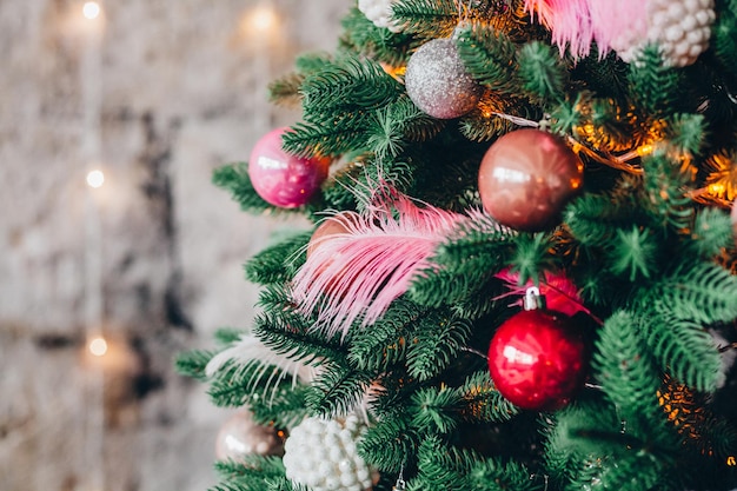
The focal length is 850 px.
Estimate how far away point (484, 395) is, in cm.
56.4
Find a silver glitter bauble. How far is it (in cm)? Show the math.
Pixel: (440, 80)
Edge pixels: (420, 46), (462, 114)
Size in pixels = √((462 - 420)² + (114 - 46)²) = 80 px
Actual size ≈ 5.1 cm
Depth = focal length × actual size / size in pixels = 850 × 5.1 / 80 = 54.2 cm
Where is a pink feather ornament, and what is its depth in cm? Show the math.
Pixel: (369, 260)
Edge pixels: (304, 311), (435, 207)
Size in pixels = √((435 - 304)² + (311 - 207)²) = 167 px
Actual size ≈ 11.1 cm
Depth = focal length × actual size / size in pixels = 850 × 11.1 / 167 = 56.5 cm
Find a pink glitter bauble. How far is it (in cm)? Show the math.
Pixel: (284, 172)
Edge pixels: (251, 152), (314, 192)
Size in pixels = √((314 - 251)² + (192 - 152)²) = 75 px
Actual size ≈ 5.8 cm
Depth = focal length × actual size / size in pixels = 850 × 5.8 / 75 = 65.7 cm
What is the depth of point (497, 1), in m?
0.577
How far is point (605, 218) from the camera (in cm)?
47.8
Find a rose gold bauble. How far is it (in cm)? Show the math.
Pixel: (529, 179)
Edge pixels: (487, 212), (568, 147)
Size in pixels = √((568 - 487)² + (212 - 147)²) = 104 px
Actual size ≈ 5.9 cm
Depth = focal length × actual size / size in pixels = 850 × 5.9 / 104 = 48.2 cm
